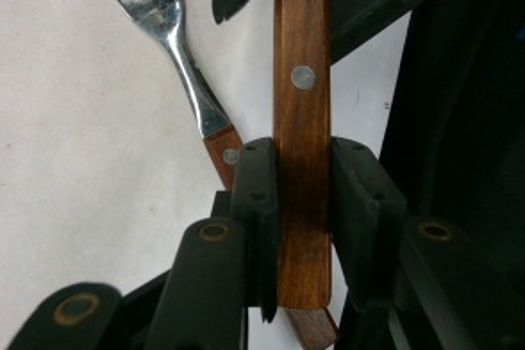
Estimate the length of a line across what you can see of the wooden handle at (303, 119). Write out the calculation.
True size: about 1.2 cm
Edge pixels: (274, 119), (329, 119)
Size in pixels = 329 - 274 = 55 px
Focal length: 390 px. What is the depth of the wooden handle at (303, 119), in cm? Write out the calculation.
Depth = focal length * true size / size in pixels = 390 * 1.2 / 55 = 8.5 cm
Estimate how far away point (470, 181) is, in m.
0.219
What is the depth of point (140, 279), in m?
0.152
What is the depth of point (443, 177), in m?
0.227
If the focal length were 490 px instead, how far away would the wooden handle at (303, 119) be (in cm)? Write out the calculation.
Depth = focal length * true size / size in pixels = 490 * 1.2 / 55 = 10.7 cm
